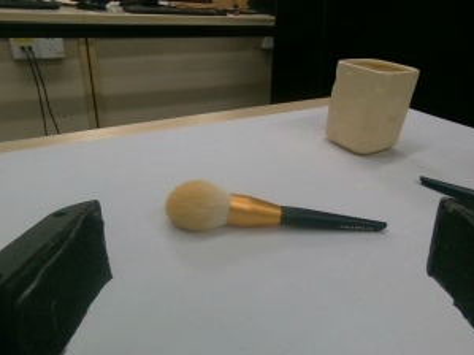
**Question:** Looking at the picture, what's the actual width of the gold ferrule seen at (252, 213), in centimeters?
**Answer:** Best guess: 2.5 centimeters.

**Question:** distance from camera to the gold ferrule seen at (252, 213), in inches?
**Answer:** The gold ferrule seen at (252, 213) sits about 11.6 inches away.

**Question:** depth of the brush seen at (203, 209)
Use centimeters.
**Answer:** Maybe 28.1 centimeters.

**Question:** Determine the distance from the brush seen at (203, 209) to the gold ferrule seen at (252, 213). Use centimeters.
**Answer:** Straight line: 4.3 centimeters.

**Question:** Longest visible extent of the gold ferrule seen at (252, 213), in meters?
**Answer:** Best guess, 0.043 meters.

